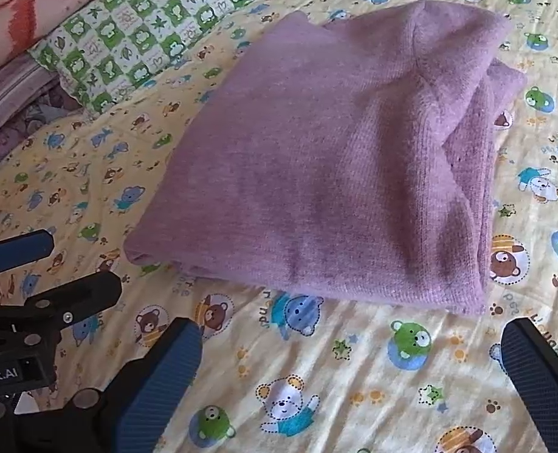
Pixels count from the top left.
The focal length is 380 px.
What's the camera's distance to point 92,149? 44.6 centimetres.
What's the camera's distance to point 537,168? 20.5 centimetres.
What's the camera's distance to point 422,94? 17.3 centimetres.
